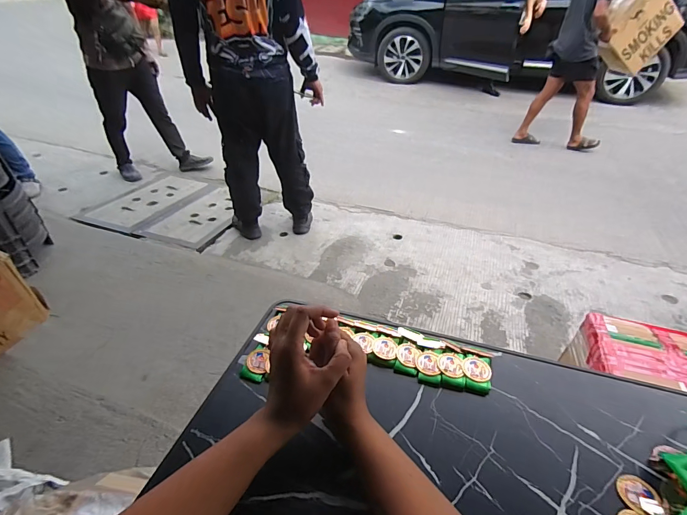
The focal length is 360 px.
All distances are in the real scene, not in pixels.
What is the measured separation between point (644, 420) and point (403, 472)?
0.329 m

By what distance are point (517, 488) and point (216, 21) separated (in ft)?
5.550

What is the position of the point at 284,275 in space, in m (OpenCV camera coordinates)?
(-0.297, 0.090, 1.822)

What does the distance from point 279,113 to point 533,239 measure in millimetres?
1655

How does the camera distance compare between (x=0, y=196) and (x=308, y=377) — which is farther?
(x=0, y=196)

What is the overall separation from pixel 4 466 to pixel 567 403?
3.622ft

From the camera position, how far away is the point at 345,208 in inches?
96.46

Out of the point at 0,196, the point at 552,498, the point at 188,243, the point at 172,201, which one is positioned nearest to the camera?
the point at 552,498

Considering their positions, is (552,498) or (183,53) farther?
(183,53)

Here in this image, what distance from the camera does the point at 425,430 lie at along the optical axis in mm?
427

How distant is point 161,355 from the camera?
1.375 metres

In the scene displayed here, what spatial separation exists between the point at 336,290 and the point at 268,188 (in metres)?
1.361

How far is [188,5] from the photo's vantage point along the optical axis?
4.702ft

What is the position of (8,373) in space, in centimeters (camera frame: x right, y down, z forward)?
(-87.0, 30.1, 93.3)

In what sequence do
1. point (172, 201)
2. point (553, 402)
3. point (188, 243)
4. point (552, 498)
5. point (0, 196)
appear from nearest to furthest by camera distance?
1. point (552, 498)
2. point (553, 402)
3. point (0, 196)
4. point (188, 243)
5. point (172, 201)

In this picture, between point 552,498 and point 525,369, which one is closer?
point 552,498

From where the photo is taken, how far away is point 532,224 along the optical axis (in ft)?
7.648

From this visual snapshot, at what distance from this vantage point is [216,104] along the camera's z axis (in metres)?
1.691

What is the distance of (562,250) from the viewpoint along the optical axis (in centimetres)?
210.5

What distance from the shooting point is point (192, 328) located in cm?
148.3

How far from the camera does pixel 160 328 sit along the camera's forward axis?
1.489 meters

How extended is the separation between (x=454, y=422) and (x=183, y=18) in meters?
1.737

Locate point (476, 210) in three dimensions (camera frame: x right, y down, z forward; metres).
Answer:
(0.906, -0.321, 2.458)
